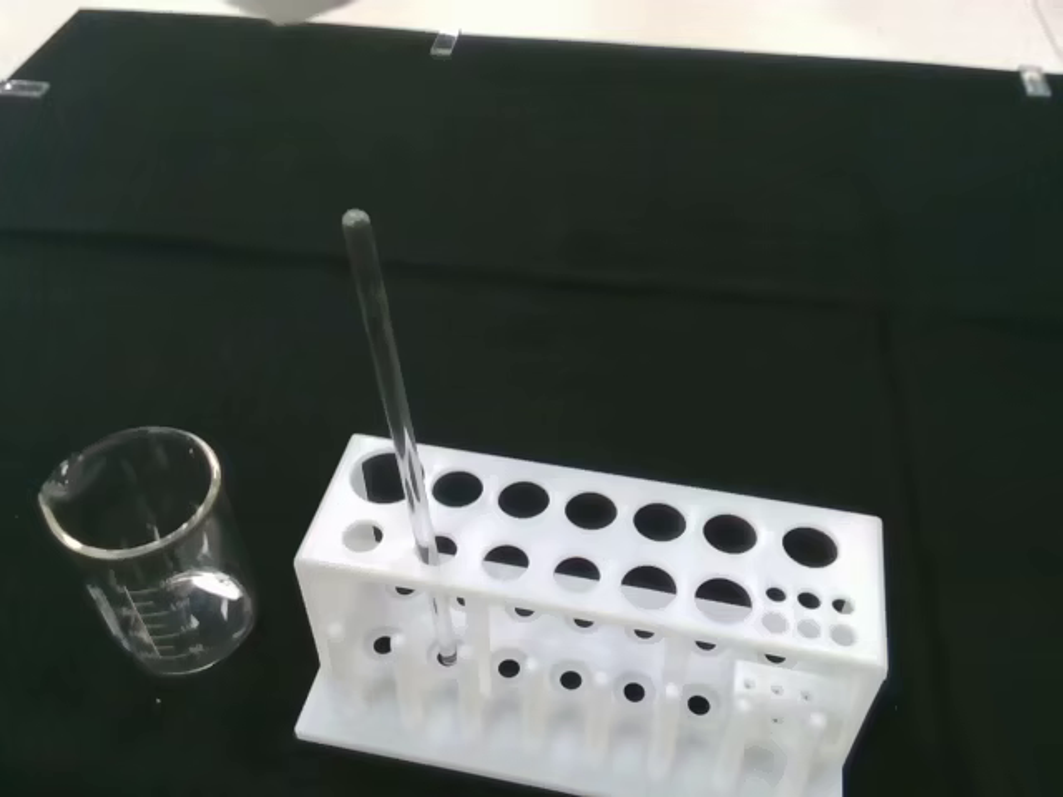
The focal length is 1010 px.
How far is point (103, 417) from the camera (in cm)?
57.6
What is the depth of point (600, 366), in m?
0.607
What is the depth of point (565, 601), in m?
0.384
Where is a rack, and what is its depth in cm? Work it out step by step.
Location: (666, 663)
Opposite edges: (300, 587), (884, 680)
Apparent span = sqrt((884 - 300)^2 + (680 - 587)^2) = 591 px
Real span ≈ 22.7 cm
Distance from the camera = focal length * real span / apparent span = 1010 * 22.7 / 591 = 38.8 cm
